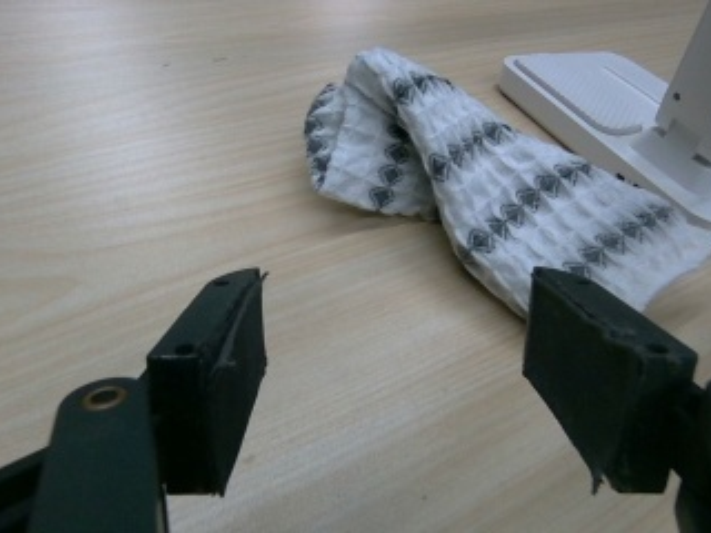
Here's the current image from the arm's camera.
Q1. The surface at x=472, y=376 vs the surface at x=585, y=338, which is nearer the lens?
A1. surface at x=585, y=338

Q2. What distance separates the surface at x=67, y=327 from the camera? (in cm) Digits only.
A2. 16.8

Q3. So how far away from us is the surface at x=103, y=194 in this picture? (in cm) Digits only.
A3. 21.3

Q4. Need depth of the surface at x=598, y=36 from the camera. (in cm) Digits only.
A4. 41.8

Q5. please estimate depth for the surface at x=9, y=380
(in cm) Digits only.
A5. 15.3

